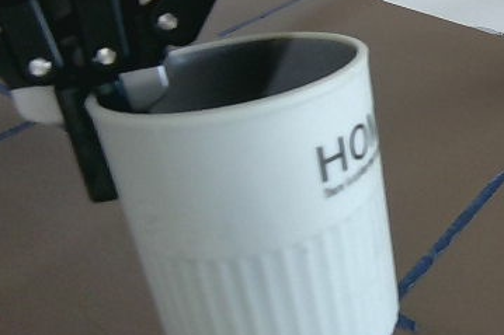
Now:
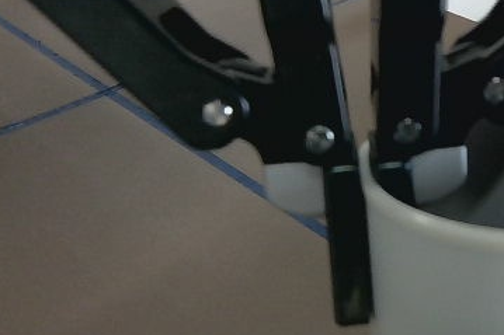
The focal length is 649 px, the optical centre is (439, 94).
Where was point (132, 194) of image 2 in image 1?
[72, 219]
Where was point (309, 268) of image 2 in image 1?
hidden
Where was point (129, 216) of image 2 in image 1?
[68, 242]
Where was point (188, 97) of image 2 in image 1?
moved
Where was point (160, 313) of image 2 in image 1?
out of view
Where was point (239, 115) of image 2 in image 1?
moved
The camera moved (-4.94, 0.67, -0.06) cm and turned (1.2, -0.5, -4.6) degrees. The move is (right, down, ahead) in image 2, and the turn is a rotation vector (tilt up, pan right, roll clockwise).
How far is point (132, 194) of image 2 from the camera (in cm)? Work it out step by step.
Match in image 1: (72, 219)
Lens distortion: small
Corrected for the turn = (72, 219) rotated by (-1.2, 0.5, 4.6) degrees = (69, 203)
Disparity in x = 69 - 132 = -63 px
Pixels from centre = 69 - 439 = -370 px
Depth = (focal length * move right - pixels from centre * move ahead) / disparity = (649 * (-4.94) - (-370) * (-0.06)) / (-63) = (-3206.06 - 22.2) / (-63) = -3228.26 / (-63) = 51.2 cm
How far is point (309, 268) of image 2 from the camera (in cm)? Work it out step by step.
Match in image 1: hidden, so can't triangulate
Depth: about 45.3 cm
